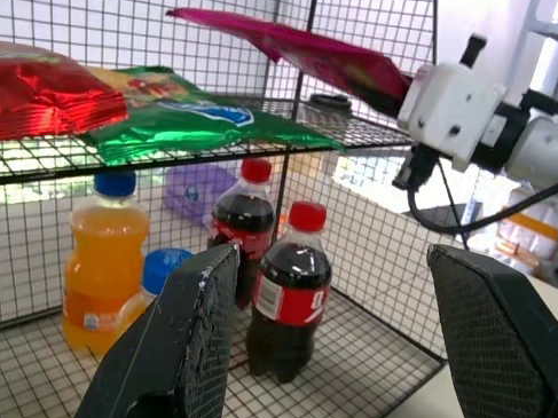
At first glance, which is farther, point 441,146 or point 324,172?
point 324,172

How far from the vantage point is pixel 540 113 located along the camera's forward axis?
0.290 m

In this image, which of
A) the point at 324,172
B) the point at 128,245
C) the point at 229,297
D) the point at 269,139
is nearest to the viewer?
the point at 229,297

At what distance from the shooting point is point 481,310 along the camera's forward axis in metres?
0.075

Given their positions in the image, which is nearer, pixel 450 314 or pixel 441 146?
pixel 450 314

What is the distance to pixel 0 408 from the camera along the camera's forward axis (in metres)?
0.308

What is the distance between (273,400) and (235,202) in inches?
6.75

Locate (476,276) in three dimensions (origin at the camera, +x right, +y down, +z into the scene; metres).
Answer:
(0.035, 0.012, 0.079)

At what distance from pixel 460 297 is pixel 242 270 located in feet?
1.129

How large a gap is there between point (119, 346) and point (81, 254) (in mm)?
290

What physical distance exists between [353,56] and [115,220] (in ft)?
0.648

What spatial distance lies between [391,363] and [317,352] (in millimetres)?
69

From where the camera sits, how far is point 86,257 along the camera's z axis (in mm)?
329

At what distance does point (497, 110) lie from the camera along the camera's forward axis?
281mm

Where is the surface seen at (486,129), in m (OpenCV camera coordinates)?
(0.128, -0.049, 0.277)

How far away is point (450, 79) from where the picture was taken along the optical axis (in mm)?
251

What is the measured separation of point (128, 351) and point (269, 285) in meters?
0.280

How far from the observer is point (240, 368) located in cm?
38.2

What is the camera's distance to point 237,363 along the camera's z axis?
385mm

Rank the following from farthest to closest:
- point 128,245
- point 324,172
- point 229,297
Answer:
point 324,172 > point 128,245 > point 229,297

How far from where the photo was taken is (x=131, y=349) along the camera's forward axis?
6.5 cm

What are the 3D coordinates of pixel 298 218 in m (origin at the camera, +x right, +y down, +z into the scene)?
(0.015, 0.007, 0.337)

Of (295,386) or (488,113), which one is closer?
(488,113)
